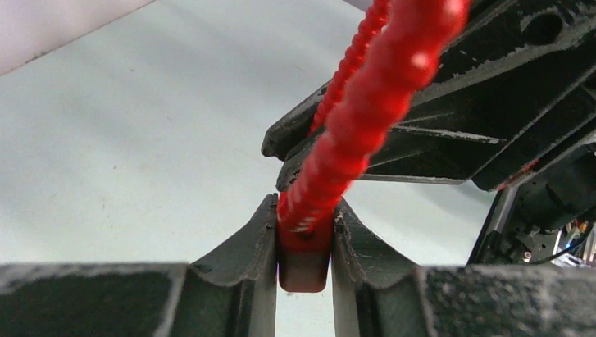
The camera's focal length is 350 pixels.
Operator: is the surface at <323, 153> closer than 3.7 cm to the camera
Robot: No
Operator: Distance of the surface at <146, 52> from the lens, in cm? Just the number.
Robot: 60.7
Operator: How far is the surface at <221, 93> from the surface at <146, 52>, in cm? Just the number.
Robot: 15.9
